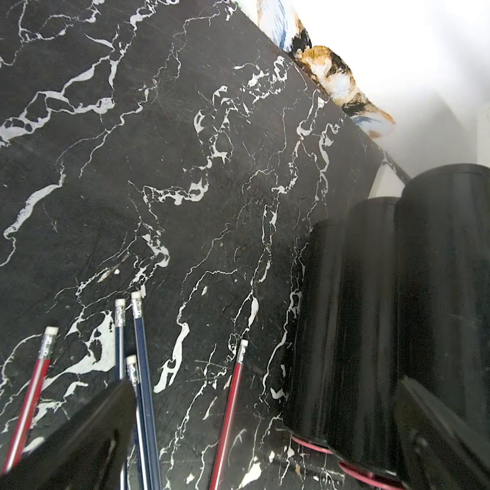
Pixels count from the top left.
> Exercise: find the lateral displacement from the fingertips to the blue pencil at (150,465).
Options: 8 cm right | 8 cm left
8 cm left
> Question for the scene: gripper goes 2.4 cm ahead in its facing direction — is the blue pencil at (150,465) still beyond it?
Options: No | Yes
Yes
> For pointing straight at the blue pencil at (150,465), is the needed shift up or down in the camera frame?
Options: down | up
down
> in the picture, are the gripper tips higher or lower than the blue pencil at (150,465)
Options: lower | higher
higher
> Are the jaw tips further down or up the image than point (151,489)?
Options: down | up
up
